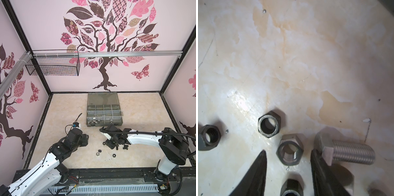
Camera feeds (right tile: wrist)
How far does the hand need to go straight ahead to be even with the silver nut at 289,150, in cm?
1.4 cm
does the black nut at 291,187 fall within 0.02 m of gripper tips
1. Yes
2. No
2
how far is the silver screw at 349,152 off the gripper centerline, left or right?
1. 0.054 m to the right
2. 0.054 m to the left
1
